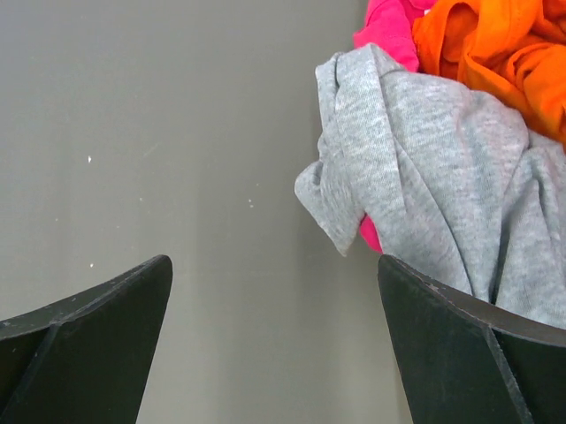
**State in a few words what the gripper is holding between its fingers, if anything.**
Nothing, the gripper is open

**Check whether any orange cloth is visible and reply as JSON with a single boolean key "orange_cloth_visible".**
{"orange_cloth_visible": true}

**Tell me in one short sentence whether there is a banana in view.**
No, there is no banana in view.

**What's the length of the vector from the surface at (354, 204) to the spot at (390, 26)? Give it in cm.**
~12.4 cm

